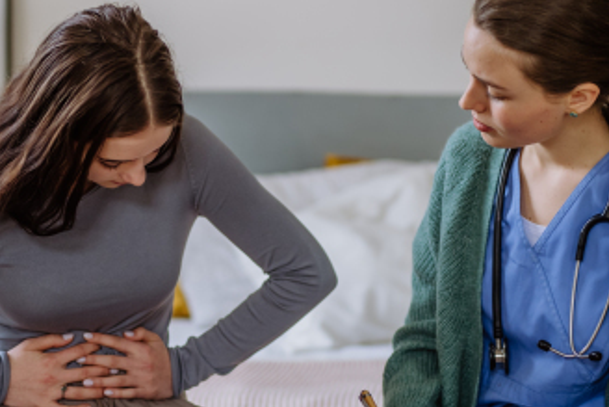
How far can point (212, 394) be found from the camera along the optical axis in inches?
84.5

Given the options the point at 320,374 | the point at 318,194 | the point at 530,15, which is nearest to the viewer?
the point at 530,15

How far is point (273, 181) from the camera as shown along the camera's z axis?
9.13 ft

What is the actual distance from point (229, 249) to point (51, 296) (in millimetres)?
1162

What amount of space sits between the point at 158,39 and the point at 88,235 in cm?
29

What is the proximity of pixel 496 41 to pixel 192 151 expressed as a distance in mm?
471

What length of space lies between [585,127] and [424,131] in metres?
1.57

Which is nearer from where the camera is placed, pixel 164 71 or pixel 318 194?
pixel 164 71

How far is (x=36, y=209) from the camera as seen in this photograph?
1.42 meters

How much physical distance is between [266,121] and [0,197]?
64.9 inches

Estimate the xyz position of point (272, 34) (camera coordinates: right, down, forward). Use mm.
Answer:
(-91, -472, 2980)

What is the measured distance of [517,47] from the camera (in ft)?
4.30

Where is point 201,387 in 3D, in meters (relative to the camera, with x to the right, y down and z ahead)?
(-0.21, 0.38, 2.20)

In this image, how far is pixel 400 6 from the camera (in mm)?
2984

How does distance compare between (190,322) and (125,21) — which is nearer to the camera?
(125,21)

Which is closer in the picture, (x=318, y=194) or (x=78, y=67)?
(x=78, y=67)

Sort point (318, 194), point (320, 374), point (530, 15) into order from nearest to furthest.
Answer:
1. point (530, 15)
2. point (320, 374)
3. point (318, 194)

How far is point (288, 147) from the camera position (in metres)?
2.99

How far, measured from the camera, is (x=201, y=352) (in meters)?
1.58

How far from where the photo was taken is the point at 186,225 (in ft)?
5.11

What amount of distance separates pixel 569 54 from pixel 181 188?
57cm

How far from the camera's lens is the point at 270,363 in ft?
7.76

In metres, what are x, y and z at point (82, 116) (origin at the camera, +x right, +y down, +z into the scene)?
(-0.28, -0.11, 1.33)
